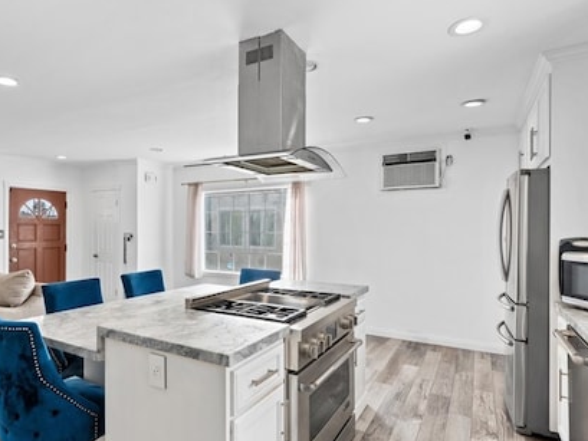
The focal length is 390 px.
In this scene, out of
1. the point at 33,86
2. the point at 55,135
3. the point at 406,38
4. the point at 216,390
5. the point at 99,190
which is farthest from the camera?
the point at 99,190

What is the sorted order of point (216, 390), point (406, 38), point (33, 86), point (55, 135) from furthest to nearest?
point (55, 135) → point (33, 86) → point (406, 38) → point (216, 390)

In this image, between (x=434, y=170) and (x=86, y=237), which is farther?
(x=86, y=237)

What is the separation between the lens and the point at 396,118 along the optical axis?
391 centimetres

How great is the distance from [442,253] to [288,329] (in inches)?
130

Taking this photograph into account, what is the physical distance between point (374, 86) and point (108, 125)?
2684mm

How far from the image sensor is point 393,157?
4798mm

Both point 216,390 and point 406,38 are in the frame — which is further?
point 406,38

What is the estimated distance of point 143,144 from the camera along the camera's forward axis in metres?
4.85

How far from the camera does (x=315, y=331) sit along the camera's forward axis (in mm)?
1863

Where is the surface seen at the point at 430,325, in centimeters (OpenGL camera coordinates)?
(153, -121, -460)

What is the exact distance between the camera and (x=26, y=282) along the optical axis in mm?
3437

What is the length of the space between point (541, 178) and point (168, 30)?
2373mm

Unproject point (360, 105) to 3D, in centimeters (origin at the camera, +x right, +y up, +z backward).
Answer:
(54, 98, -348)

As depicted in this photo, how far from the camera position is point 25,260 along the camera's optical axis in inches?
221

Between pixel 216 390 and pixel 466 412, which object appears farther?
pixel 466 412

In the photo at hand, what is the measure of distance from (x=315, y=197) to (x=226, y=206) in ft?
5.26

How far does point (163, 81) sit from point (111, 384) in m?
2.12

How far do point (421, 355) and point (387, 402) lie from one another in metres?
1.30

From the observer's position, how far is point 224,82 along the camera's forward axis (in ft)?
9.35

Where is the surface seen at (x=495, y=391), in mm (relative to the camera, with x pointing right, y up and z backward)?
(1609, -1397, -3289)

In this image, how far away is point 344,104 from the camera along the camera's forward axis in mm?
3427

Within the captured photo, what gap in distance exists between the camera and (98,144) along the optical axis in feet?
15.7
